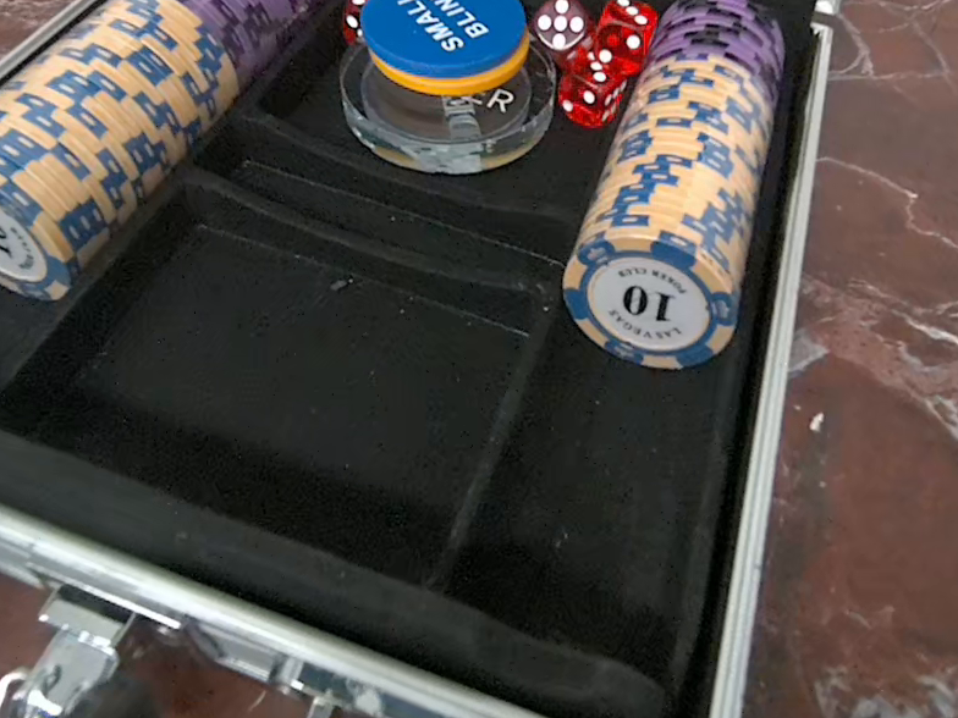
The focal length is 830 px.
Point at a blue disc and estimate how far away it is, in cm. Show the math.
Pixel: (440, 18)
Endpoints: (362, 26), (528, 26)
Apparent span = 528 - 362 = 166 px
Physical span ≈ 4.9 cm
Distance from the camera = focal length * physical span / apparent span = 830 * 4.9 / 166 = 24.5 cm
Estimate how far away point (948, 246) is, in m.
0.246
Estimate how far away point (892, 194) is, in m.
0.259
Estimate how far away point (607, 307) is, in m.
0.191
